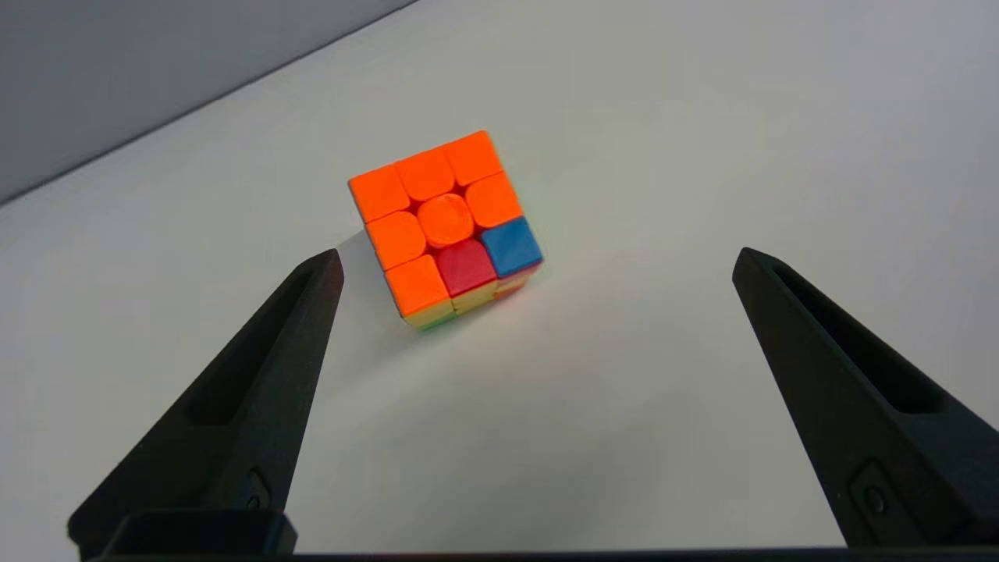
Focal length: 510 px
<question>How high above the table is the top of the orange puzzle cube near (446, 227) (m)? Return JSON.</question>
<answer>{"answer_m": 0.063}</answer>
